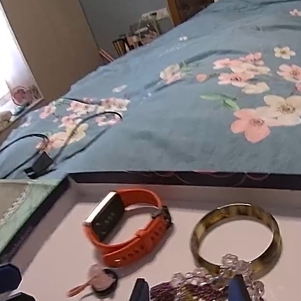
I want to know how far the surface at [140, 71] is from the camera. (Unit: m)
Around 1.1 m.
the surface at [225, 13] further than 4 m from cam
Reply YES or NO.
NO.
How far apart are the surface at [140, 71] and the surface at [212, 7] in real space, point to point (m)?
Around 1.0 m.
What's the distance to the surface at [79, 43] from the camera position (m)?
Around 2.7 m.
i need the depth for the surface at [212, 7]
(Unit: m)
Around 1.7 m.
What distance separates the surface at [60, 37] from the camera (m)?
Around 2.5 m.
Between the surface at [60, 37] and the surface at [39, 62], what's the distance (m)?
Around 0.3 m.
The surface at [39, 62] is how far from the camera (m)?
Around 2.4 m.
